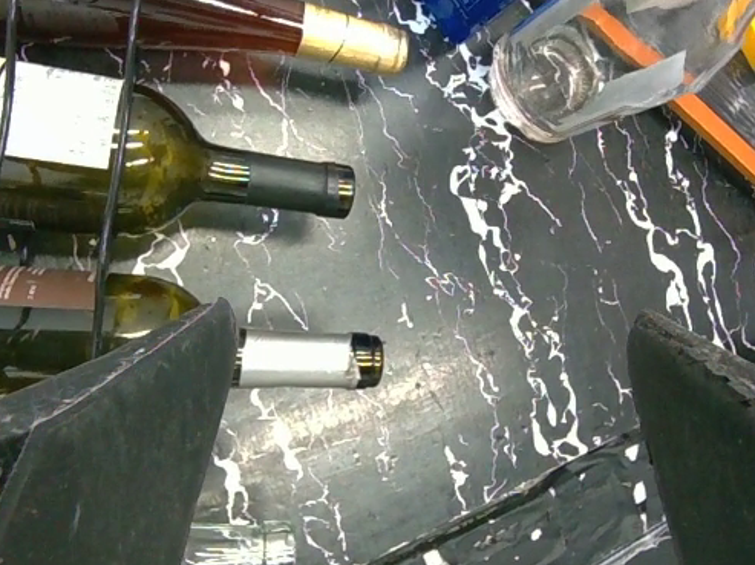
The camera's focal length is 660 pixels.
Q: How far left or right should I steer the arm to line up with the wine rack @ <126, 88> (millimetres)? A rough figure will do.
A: Left 128 millimeters.
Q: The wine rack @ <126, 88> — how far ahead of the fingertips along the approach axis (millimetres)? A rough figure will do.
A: 141 millimeters.
